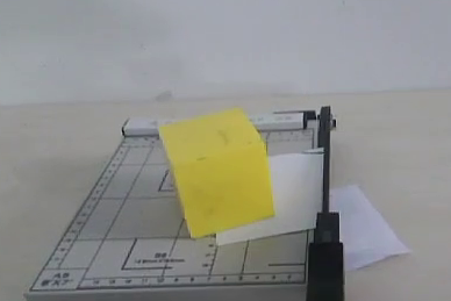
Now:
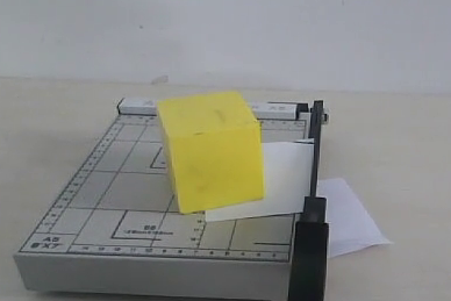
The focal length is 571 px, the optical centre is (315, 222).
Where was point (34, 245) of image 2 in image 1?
[44, 283]
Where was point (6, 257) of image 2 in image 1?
[18, 295]
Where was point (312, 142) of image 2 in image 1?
[321, 152]
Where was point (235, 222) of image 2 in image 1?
[247, 244]
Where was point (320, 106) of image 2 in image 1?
[327, 112]
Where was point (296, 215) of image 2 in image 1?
[310, 232]
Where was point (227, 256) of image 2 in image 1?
[241, 281]
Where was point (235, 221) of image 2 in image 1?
[247, 242]
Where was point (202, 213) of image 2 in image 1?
[213, 236]
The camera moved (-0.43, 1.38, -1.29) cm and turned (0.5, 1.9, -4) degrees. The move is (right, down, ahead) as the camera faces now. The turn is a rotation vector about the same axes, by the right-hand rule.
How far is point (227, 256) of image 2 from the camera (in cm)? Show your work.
Match in image 1: (241, 281)
Lens distortion: small
Without the rotation = (241, 281) rotated by (-0.5, -1.9, 4) degrees = (217, 280)
Disparity in y = 280 - 256 = 24 px
Pixels from centre = 280 - 222 = 58 px
Depth = (focal length × move down - pixels from centre × move ahead) / disparity = (571 × 1.38 - 58 × (-1.29)) / 24 = (787.98 - (-74.82)) / 24 = 862.8 / 24 = 35.9 cm
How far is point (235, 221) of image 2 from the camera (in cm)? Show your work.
Match in image 1: (247, 242)
Lens distortion: small
Without the rotation = (247, 242) rotated by (-0.5, -1.9, 4) degrees = (226, 242)
Disparity in y = 242 - 221 = 21 px
Pixels from centre = 242 - 222 = 20 px
Depth = (focal length × move down - pixels from centre × move ahead) / disparity = (571 × 1.38 - 20 × (-1.29)) / 21 = (787.98 - (-25.8)) / 21 = 813.78 / 21 = 38.8 cm
